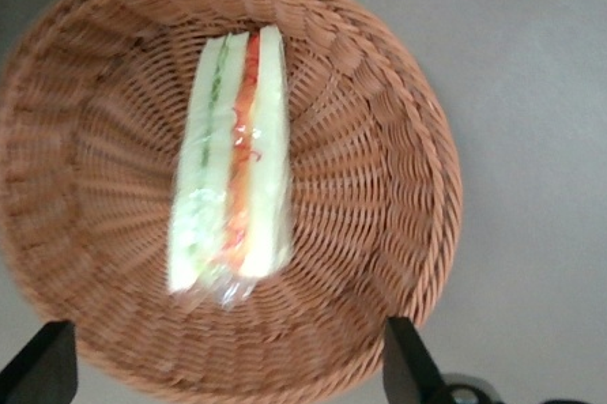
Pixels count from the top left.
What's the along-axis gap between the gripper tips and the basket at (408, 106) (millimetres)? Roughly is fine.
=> 128 millimeters
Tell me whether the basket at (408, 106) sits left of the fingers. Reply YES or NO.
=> NO
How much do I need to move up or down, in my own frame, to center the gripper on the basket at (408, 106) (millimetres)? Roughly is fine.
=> up by 53 millimeters
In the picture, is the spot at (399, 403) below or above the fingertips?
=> below
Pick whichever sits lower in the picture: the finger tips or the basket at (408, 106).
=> the finger tips
